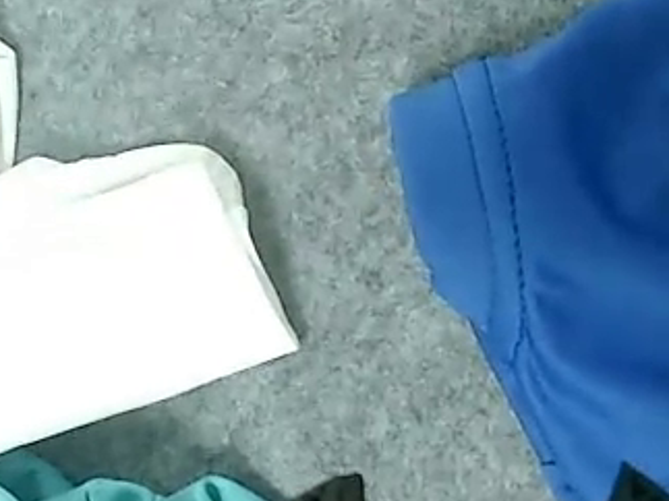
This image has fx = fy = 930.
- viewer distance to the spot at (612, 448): 20.5 centimetres
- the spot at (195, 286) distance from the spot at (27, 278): 4.4 centimetres
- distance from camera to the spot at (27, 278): 25.5 centimetres
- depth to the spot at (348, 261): 25.9 centimetres
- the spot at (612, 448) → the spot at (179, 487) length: 12.8 centimetres
